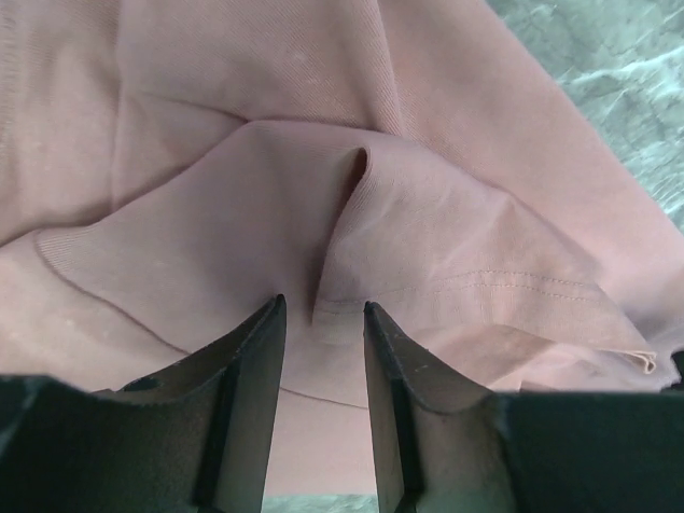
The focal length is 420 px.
(1) How far away does the spot at 158,234 sit from the point where this was shot?
Solution: approximately 4.9 in
(2) What's the straight distance from the spot at 205,439 over to the spot at 587,344?
Solution: approximately 6.5 in
(3) So how far away from us is the spot at 587,344 in this picture?
Solution: approximately 6.9 in
(4) How far is the spot at 549,348 to the spot at 488,88?
Solution: approximately 4.8 in
(5) How far does the camera sit from the spot at 488,88?
Solution: approximately 5.6 in
(6) Which one is closer up, the spot at 205,439 or the spot at 422,264?
Solution: the spot at 205,439
